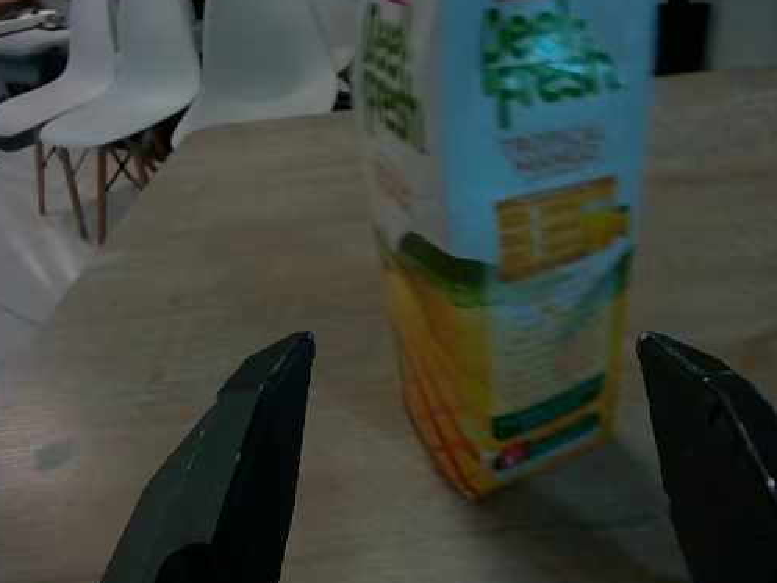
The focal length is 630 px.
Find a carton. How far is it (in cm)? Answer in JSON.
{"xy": [512, 186], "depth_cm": 17.6}
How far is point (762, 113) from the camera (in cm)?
54.6
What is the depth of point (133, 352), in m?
0.342
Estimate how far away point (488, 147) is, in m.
0.168
